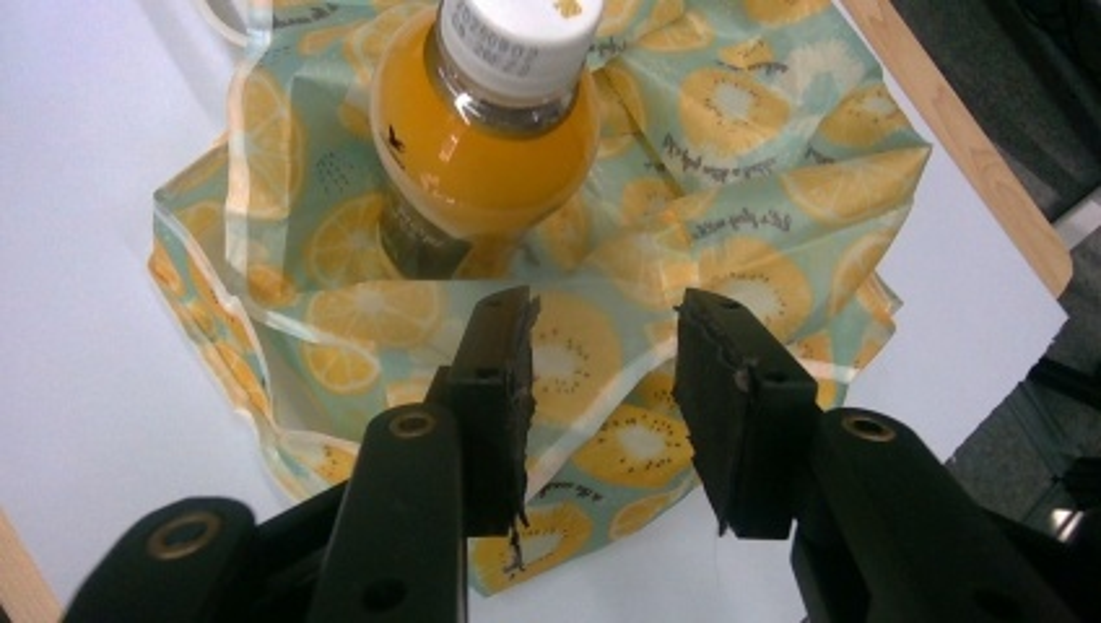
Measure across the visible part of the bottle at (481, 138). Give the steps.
Actual size ≈ 5.4 cm
Opposite edges: (375, 138), (595, 138)
Size in the image = 595 - 375 = 220 px
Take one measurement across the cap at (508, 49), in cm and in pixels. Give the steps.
Actual size ≈ 2.8 cm
Opposite edges: (447, 49), (588, 49)
Size in the image = 588 - 447 = 141 px
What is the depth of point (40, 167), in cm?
22.4
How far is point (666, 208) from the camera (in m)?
0.219
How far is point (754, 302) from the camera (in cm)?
20.2
